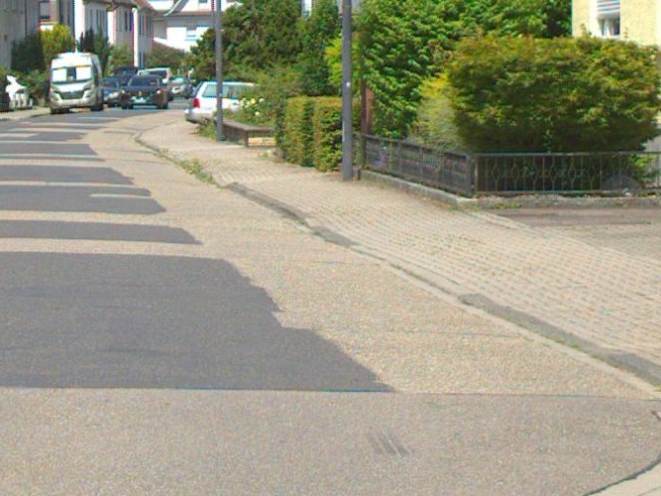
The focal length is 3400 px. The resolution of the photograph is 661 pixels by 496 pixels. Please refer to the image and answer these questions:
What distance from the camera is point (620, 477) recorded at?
1323 cm

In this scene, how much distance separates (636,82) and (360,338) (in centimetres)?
1827

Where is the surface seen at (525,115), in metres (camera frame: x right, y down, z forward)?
(2.17, -1.46, 38.06)

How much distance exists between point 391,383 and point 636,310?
6.69 meters

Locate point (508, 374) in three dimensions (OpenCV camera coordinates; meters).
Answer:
(0.93, 0.65, 17.88)

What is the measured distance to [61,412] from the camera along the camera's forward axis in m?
15.1

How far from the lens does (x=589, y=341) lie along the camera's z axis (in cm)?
2064

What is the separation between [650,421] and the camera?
15.5 metres

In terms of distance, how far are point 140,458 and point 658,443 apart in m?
2.28

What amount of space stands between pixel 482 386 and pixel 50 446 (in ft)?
11.5

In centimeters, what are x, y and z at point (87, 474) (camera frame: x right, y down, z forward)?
(-94, 87, 1317)

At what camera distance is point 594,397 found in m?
16.6

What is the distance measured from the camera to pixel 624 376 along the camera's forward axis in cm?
1811

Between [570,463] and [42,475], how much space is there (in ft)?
6.95

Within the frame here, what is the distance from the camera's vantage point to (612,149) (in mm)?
38473

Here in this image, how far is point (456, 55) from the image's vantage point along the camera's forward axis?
47523mm

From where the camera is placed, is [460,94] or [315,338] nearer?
[315,338]

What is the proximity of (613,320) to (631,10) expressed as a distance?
24.6 metres

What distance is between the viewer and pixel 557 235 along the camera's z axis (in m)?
32.7
